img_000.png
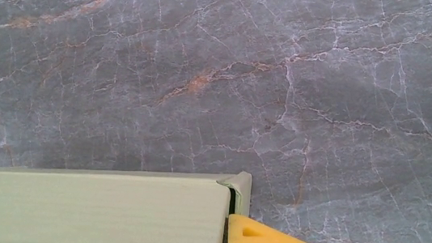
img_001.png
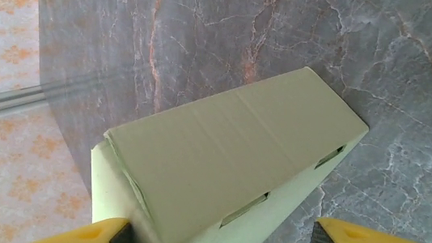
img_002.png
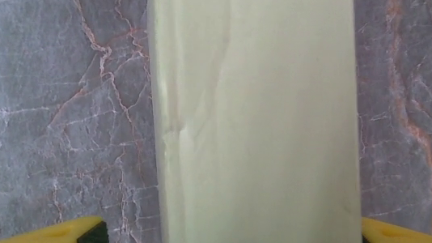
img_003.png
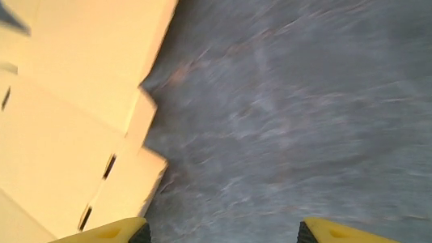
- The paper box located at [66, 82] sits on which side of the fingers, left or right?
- left
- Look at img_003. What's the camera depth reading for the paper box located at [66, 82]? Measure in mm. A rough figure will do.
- 277mm
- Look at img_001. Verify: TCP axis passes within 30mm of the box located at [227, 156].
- yes
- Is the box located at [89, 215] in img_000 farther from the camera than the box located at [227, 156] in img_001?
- no
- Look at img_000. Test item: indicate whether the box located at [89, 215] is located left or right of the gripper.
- left
